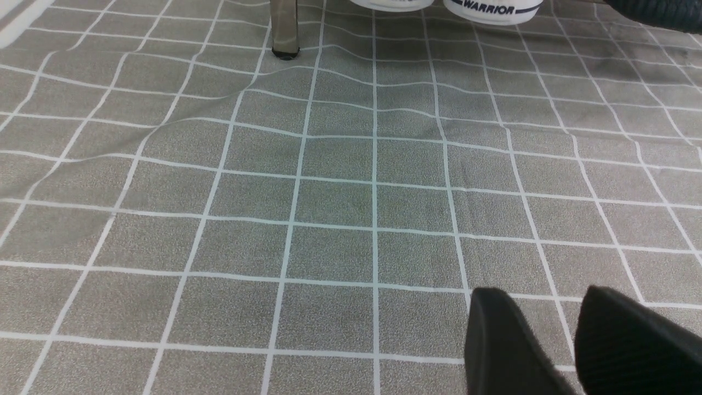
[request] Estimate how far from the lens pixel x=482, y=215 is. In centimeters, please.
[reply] Approximately 33.8cm.
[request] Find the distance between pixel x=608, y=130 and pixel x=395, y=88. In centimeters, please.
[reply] Approximately 18.7cm.
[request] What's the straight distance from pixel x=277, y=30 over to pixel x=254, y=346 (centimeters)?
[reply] Approximately 30.2cm.
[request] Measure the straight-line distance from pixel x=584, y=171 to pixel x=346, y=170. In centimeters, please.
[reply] Approximately 18.6cm.
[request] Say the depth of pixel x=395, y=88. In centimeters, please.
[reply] Approximately 44.3cm.
